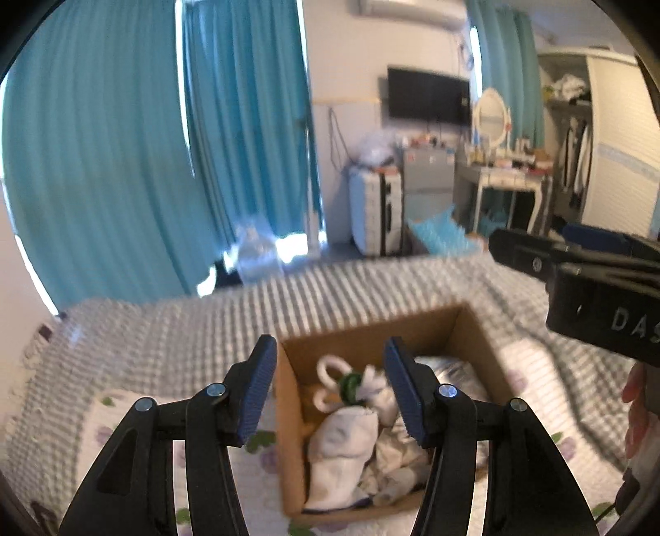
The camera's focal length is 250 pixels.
the open brown cardboard box at column 466, row 330 depth - 0.26 meters
pixel column 479, row 149 z-depth - 1.58 meters
pixel column 381, row 147 range from camera - 1.50 meters
pixel column 474, row 153 observed depth - 1.58 meters
pixel column 186, row 180 range from camera - 1.48 meters
nearest to cam (pixel column 470, row 245|pixel column 404, row 284) - pixel column 404, row 284
pixel column 482, row 270 depth value - 0.49 meters
